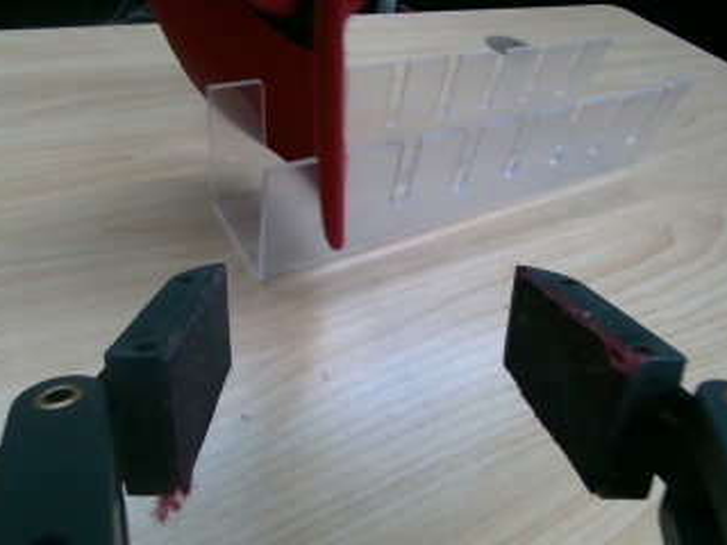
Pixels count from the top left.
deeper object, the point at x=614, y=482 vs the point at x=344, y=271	The point at x=344, y=271.
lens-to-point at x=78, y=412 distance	59 mm.
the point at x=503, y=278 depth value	328 mm.
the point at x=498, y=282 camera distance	325 mm.
